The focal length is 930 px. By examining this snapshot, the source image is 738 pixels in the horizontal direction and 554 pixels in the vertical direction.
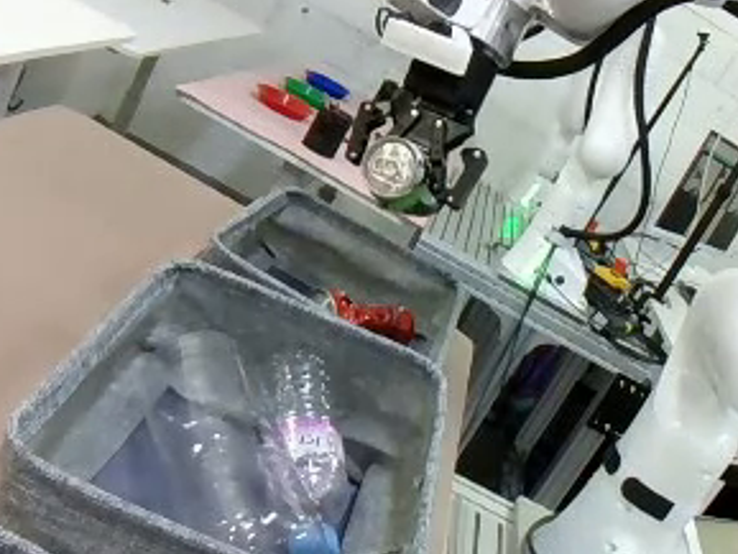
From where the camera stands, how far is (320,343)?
67.7cm

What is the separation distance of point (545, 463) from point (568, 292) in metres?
0.624

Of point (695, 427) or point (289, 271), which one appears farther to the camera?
point (289, 271)

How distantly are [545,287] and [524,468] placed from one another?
0.705 m

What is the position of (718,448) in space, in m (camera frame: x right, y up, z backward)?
(0.346, -0.169, -0.863)

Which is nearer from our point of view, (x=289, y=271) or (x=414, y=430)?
(x=414, y=430)

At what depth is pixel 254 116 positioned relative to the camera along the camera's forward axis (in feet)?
7.044

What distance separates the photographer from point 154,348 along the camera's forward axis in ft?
2.217

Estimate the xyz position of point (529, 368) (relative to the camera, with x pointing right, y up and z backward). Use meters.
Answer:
(0.451, -0.258, -2.568)

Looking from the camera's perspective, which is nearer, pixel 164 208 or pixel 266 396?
pixel 266 396

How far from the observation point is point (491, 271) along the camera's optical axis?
2.061m

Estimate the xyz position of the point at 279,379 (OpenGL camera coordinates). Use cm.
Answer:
(-6.8, -7.6, -68.9)

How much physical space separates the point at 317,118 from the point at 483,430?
1.009 metres

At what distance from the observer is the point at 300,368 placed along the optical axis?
68.5 centimetres

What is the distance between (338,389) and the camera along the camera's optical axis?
0.688 metres

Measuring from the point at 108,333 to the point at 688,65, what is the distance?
302.0 cm

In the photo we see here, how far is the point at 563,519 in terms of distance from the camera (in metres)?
0.974

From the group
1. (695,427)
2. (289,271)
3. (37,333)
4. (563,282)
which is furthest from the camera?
(563,282)

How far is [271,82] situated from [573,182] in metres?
0.866

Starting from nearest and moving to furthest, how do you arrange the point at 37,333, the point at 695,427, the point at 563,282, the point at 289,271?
1. the point at 37,333
2. the point at 695,427
3. the point at 289,271
4. the point at 563,282

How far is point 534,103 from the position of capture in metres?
3.327

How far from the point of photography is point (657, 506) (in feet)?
2.906

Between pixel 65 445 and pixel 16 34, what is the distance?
0.978m
